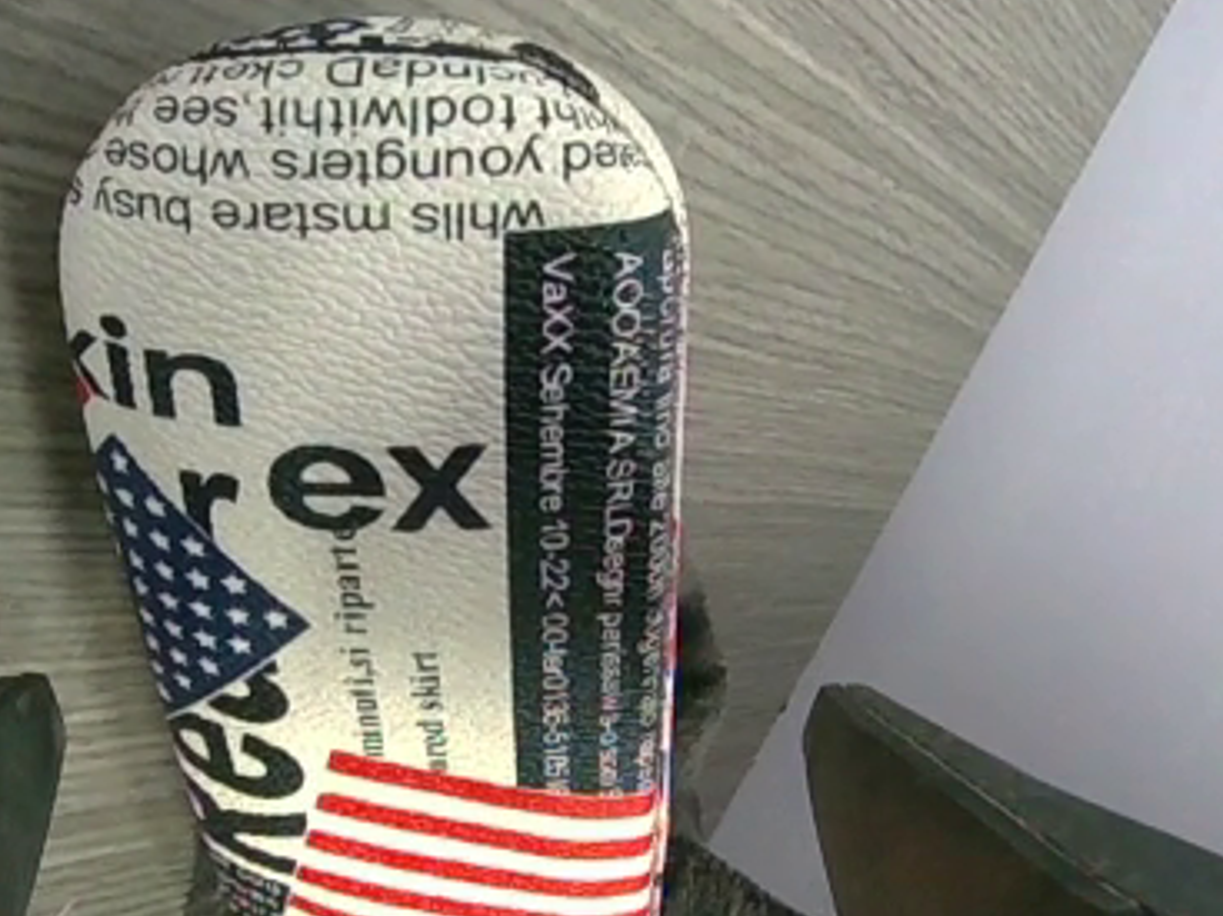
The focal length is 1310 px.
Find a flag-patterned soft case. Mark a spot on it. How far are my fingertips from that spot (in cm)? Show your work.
Where the fingertips would meet: at (426, 708), depth ≈ 14.9 cm
Flag-patterned soft case: at (378, 251), depth ≈ 11.5 cm
Forward = object depth − fingertip depth = 11.5 − 14.9 = -3.4 cm
Right of the fingertips ≈ -0.4 cm
Down from the fingertips ≈ -4.4 cm
Total distance = √(forward² + right² + down²) = √((-3.4)² + (-0.4)² + (-4.4)²) = 5.6 cm
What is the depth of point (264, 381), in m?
0.12
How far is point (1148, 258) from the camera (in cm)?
35.7
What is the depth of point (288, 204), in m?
0.11
